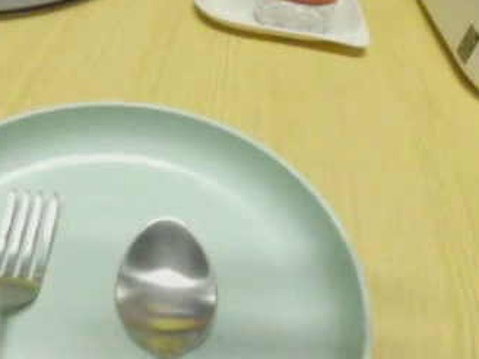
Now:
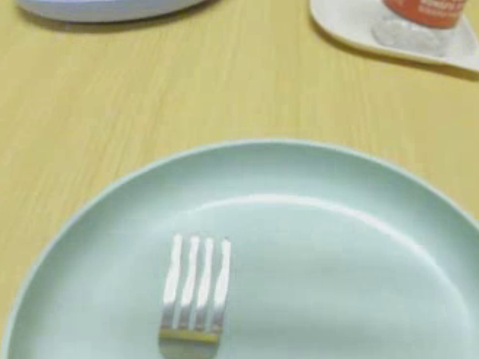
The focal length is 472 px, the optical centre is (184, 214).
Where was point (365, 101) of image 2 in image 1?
[231, 76]
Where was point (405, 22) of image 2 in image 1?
[287, 3]
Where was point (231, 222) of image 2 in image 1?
[65, 180]
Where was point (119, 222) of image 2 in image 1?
out of view
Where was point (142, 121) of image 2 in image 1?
[9, 99]
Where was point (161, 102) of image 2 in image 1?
[30, 81]
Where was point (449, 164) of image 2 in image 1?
[309, 133]
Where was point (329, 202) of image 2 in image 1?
[164, 165]
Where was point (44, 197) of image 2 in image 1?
out of view
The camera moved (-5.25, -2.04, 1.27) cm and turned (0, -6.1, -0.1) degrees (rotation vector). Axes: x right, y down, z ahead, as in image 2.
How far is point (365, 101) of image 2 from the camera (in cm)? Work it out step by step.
Same point in image 1: (231, 76)
Lens distortion: too large to triangulate
Depth ≈ 27.1 cm
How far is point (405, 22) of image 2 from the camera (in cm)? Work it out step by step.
Same point in image 1: (287, 3)
Lens distortion: too large to triangulate
Depth ≈ 28.3 cm
